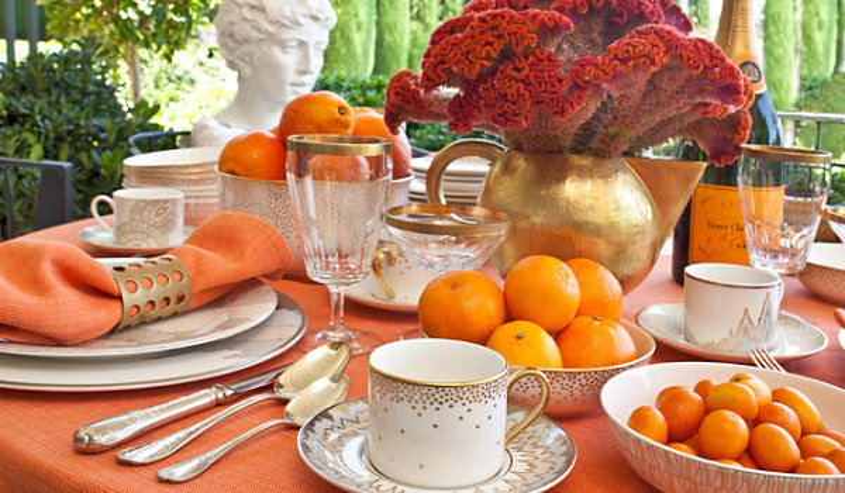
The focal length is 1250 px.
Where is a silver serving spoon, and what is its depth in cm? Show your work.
Location: (280, 390)
Edge pixels: (120, 461), (351, 348)
Apparent size = √((351 − 120)² + (461 − 348)²) = 257 px
Physical size ≈ 17.6 cm
Distance from the camera = focal length × physical size ÷ apparent size = 1250 × 17.6 ÷ 257 = 85.6 cm
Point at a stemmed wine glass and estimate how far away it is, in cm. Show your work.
Location: (338, 217)
Edge pixels: (335, 135), (355, 352)
Apparent size = √((355 − 335)² + (352 − 135)²) = 218 px
Physical size ≈ 16.1 cm
Distance from the camera = focal length × physical size ÷ apparent size = 1250 × 16.1 ÷ 218 = 92.3 cm
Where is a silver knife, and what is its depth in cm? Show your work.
Location: (164, 414)
Edge pixels: (73, 442), (290, 364)
Apparent size = √((290 − 73)² + (442 − 364)²) = 231 px
Physical size ≈ 14.4 cm
Distance from the camera = focal length × physical size ÷ apparent size = 1250 × 14.4 ÷ 231 = 77.9 cm
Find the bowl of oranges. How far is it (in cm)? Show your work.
Location: (542, 326)
Edge pixels: (424, 289), (649, 359)
Apparent size = √((649 − 424)² + (359 − 289)²) = 236 px
Physical size ≈ 16.3 cm
Distance from the camera = focal length × physical size ÷ apparent size = 1250 × 16.3 ÷ 236 = 86.3 cm
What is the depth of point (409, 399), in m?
0.711
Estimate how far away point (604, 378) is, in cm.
81.1
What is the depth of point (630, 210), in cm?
98.8
